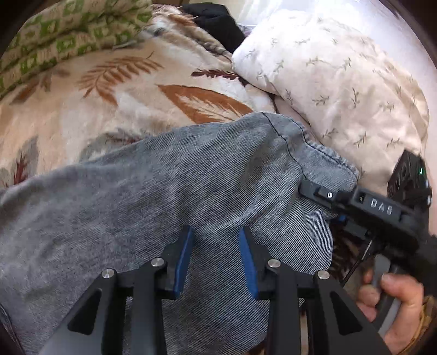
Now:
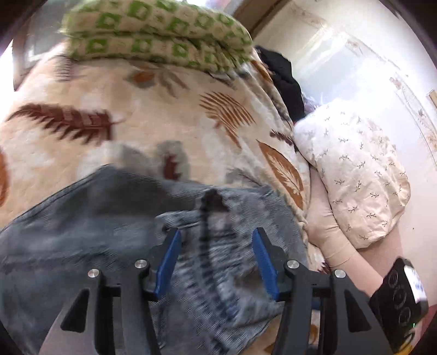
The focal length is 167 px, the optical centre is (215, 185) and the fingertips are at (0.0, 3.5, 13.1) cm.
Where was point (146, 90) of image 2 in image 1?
[27, 101]
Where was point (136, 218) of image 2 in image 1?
out of view
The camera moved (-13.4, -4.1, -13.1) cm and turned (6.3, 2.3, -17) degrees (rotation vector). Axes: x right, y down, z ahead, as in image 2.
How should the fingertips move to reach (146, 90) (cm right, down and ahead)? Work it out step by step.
In image 1: (27, 101)
Lens distortion: too large to triangulate
Estimated depth ≈ 23.5 cm
Right of the camera ≈ -11.8 cm
Down from the camera ≈ -16.3 cm
Offset = (right, down, depth) - fingertips = (-11.8, -16.3, 23.5) - (0.0, 3.5, 13.1) = (-11.8, -19.8, 10.4) cm
If I closed now, would that point be between the fingertips? no
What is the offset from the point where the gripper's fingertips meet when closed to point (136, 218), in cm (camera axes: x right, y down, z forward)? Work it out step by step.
In image 1: out of view, so can't triangulate
Estimated depth ≈ 13.7 cm
Right of the camera ≈ -7.1 cm
Down from the camera ≈ 3.0 cm
Offset = (right, down, depth) - fingertips = (-7.1, 3.0, 13.7) - (0.0, 3.5, 13.1) = (-7.1, -0.5, 0.6) cm
If I closed now, would that point be between the fingertips? no
